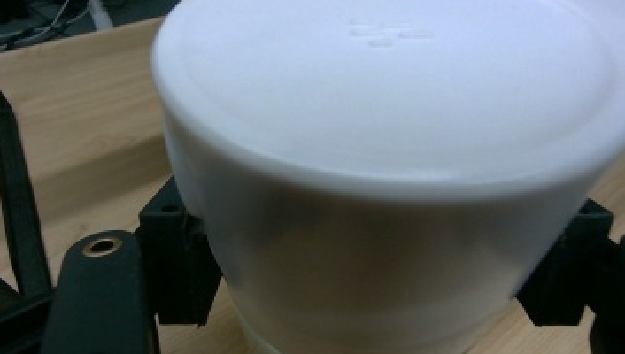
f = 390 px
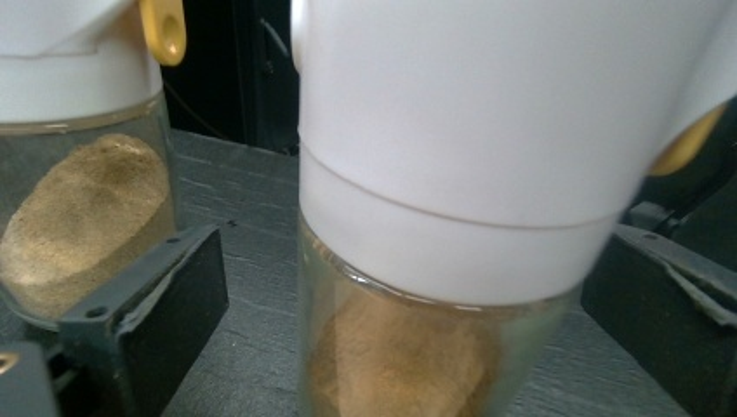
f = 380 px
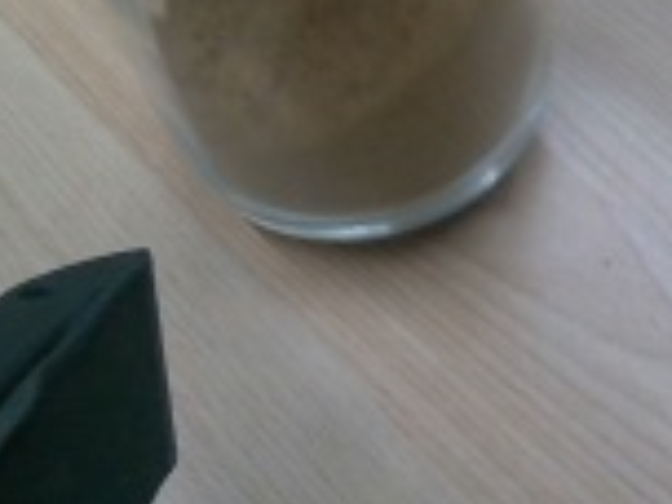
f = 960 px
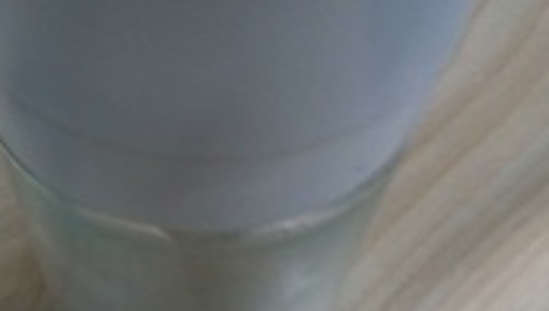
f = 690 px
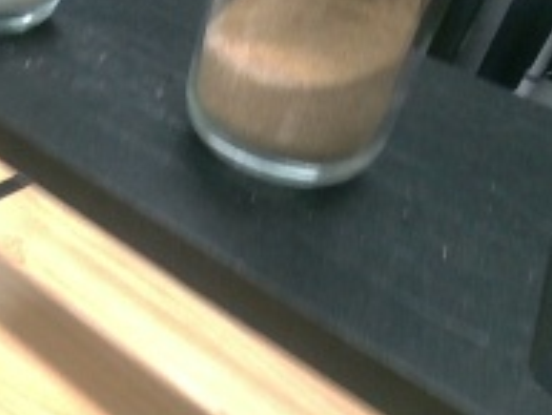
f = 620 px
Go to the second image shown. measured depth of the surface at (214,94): 161.8 cm
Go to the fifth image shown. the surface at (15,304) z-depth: 33.7 cm
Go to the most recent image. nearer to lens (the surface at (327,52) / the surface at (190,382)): the surface at (327,52)
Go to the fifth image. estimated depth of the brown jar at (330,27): 16.7 cm
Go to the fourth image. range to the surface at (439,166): 16.1 cm
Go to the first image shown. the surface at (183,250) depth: 7.8 cm
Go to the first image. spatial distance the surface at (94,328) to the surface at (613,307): 9.0 cm
